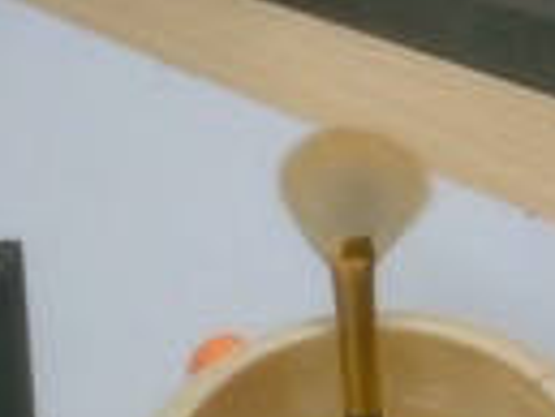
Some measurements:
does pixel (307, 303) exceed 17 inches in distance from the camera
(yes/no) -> no
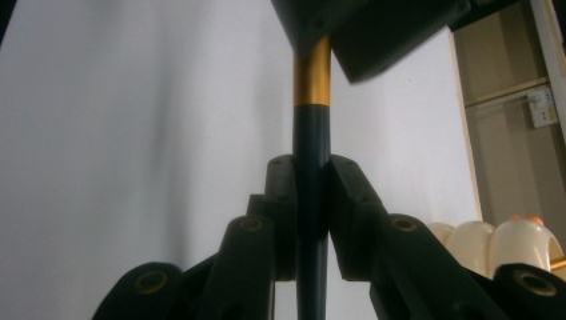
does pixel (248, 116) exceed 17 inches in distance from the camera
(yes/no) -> no
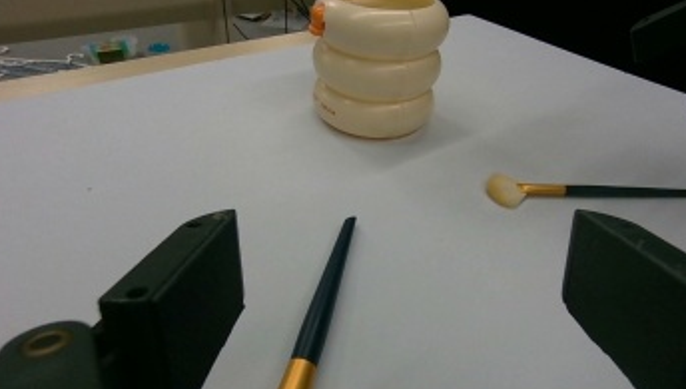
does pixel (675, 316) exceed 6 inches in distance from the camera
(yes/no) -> no
